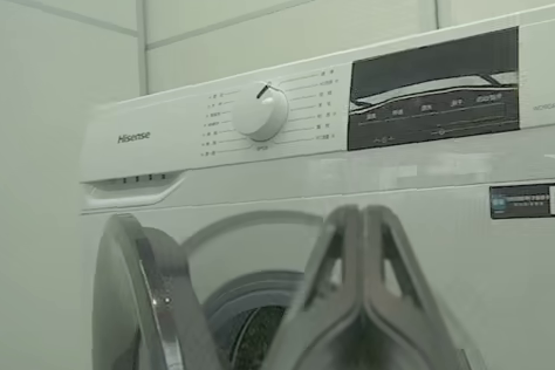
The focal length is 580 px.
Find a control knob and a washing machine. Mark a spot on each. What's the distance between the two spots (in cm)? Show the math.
Control knob: pixel (261, 109), depth ≈ 55.0 cm
Washing machine: pixel (506, 288), depth ≈ 41.9 cm
Difference in the image plane ≈ 24.7 cm
Depth difference = 55.0 − 41.9 = 13.1 cm
Total distance = √(difference in the image plane² + depth difference²) = √(24.7² + 13.1²) = 28.0 cm
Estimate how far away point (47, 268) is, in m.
1.448
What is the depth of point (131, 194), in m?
0.637
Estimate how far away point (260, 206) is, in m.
0.539
